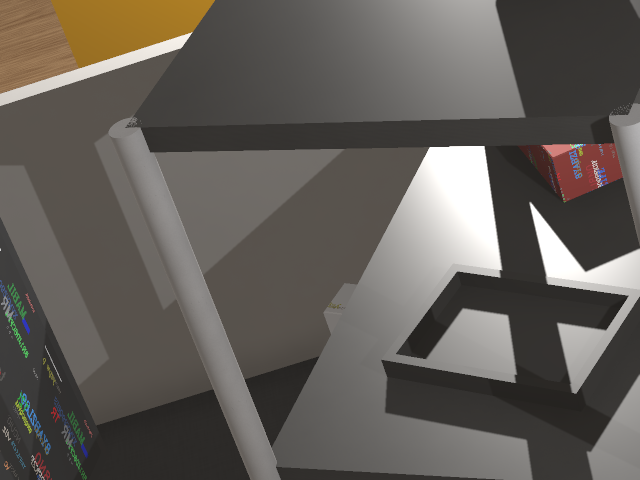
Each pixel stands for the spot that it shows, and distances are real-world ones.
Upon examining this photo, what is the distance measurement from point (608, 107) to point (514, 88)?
2.35 inches

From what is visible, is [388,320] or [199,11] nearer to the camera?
[388,320]

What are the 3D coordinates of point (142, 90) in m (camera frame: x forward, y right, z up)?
(1.692, -0.143, 0.121)

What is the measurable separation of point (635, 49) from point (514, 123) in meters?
0.078

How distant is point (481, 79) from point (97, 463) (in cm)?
67.5

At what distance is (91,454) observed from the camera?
1.664 metres

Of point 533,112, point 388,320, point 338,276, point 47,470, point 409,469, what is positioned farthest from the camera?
point 338,276

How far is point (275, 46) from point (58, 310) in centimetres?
65.4

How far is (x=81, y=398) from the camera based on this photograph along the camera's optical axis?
1.656 meters

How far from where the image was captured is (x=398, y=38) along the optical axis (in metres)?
1.169

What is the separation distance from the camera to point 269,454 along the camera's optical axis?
51.60 inches

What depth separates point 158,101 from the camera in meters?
1.189

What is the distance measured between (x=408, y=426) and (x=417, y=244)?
191 mm

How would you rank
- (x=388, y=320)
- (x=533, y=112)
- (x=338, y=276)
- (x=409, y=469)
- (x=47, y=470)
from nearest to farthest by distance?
(x=533, y=112)
(x=409, y=469)
(x=388, y=320)
(x=47, y=470)
(x=338, y=276)

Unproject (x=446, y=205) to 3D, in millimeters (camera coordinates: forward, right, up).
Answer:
(1494, 90, 25)

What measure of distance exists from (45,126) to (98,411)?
297mm

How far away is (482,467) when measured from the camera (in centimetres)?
126.4

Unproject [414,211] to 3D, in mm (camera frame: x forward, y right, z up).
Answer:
(1499, 68, 20)

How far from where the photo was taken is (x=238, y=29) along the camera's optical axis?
1.230 meters

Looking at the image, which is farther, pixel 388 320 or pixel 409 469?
pixel 388 320

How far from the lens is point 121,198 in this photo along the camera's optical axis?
1.746m

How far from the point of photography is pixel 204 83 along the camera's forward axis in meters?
1.190

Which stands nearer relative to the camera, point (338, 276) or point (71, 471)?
point (71, 471)
